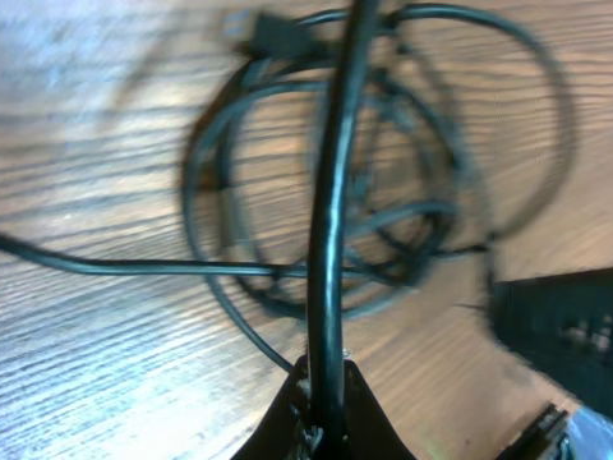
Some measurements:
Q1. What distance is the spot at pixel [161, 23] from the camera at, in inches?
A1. 6.1 inches or so.

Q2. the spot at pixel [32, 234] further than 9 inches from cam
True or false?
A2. false

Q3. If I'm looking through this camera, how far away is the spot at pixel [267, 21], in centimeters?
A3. It's roughly 17.6 centimeters from the lens.

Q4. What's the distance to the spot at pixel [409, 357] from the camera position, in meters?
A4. 0.281 meters or so.

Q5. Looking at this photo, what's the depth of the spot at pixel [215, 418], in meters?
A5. The camera is 0.203 meters from the spot at pixel [215, 418].

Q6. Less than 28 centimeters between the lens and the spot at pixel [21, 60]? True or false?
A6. true

